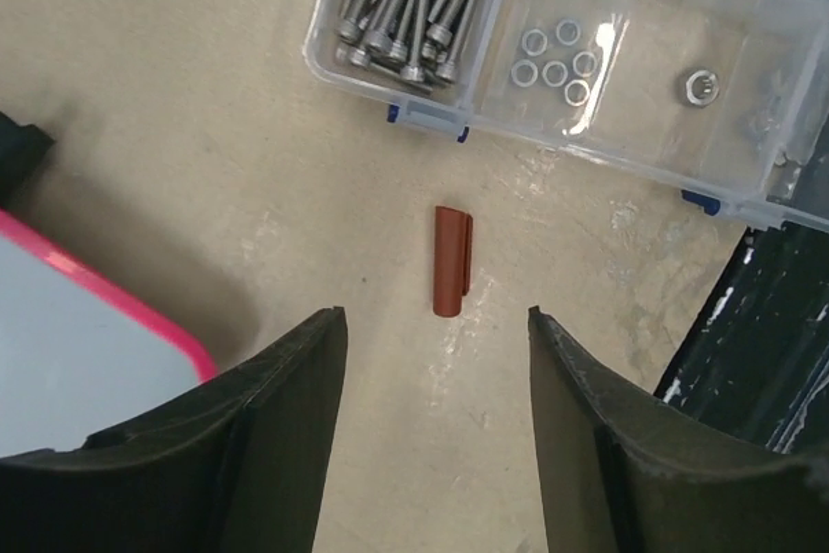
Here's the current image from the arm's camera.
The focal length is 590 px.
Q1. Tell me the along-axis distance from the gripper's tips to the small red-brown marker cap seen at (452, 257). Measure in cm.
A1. 5.8 centimetres in the pointing direction.

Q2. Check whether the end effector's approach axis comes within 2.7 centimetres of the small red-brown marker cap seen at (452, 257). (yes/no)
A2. no

